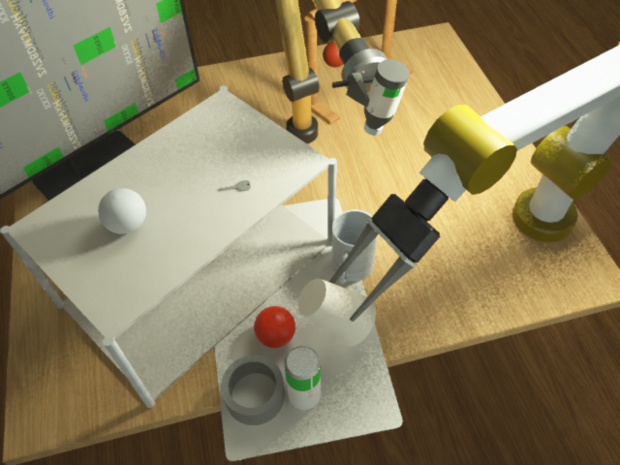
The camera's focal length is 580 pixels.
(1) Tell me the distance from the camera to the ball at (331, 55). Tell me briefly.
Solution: Its depth is about 128.8 cm.
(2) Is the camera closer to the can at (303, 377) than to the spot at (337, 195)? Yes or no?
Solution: yes
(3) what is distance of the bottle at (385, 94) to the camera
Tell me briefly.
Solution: 86.7 cm from the camera.
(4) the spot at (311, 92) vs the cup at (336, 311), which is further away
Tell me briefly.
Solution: Farther: the spot at (311, 92)
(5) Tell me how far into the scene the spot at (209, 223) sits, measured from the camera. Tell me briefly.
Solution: I'd estimate 87.5 cm.
